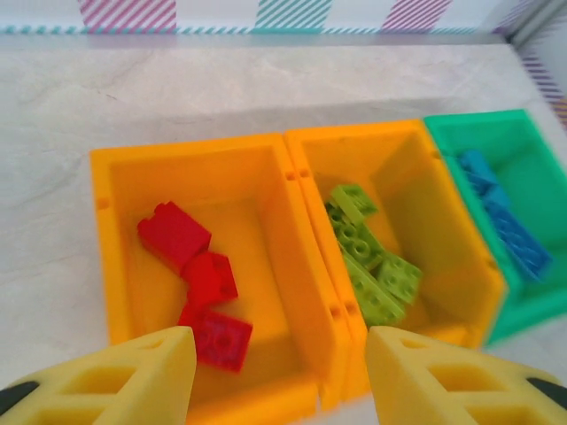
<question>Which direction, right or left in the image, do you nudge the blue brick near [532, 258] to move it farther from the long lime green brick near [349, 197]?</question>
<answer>Right</answer>
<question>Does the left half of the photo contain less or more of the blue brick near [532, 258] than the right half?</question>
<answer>Less</answer>
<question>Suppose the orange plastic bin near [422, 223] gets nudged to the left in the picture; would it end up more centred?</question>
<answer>Yes</answer>
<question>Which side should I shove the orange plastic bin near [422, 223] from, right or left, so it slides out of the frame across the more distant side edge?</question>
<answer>Right</answer>
